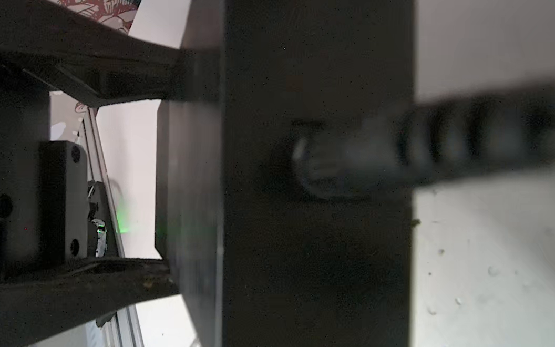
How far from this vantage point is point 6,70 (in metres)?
0.111

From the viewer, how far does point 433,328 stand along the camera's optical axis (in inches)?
6.59

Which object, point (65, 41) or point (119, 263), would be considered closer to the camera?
point (65, 41)

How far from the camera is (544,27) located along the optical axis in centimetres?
16.8

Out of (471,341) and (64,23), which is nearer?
(64,23)

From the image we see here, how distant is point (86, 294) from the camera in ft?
0.332

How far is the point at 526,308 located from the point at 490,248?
2.3cm

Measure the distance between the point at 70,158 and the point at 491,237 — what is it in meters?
0.181

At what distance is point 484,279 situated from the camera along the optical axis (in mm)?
160

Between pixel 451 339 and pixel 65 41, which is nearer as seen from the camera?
pixel 65 41

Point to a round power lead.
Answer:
(424, 146)

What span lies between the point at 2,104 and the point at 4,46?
1.9 centimetres

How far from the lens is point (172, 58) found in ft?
0.397

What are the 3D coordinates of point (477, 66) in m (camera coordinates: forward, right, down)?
(0.181, 0.087, -0.044)

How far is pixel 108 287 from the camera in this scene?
0.341ft

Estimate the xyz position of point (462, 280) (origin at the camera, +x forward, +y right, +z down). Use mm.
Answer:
(165, 77, 44)

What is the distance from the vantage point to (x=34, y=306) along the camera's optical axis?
95 mm

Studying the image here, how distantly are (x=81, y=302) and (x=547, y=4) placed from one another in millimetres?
208
